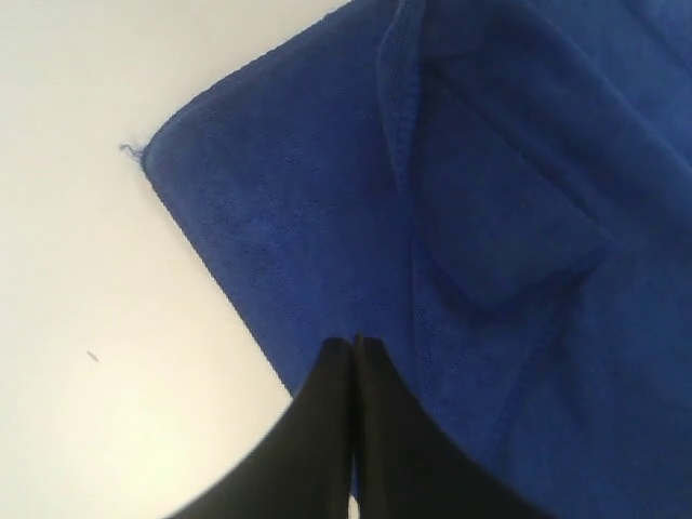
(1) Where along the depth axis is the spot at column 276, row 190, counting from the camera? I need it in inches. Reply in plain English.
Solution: The spot at column 276, row 190 is at a depth of 9.6 in.
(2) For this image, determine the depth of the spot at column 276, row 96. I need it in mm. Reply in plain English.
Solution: The range from the camera to the spot at column 276, row 96 is 251 mm.
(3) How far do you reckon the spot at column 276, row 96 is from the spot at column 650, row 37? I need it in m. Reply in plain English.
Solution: The spot at column 650, row 37 lies at a distance from the spot at column 276, row 96 of about 0.180 m.
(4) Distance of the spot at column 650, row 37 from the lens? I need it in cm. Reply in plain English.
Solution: The range from the camera to the spot at column 650, row 37 is 25.6 cm.
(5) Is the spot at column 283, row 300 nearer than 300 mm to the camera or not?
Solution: yes
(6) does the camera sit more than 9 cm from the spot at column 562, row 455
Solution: yes
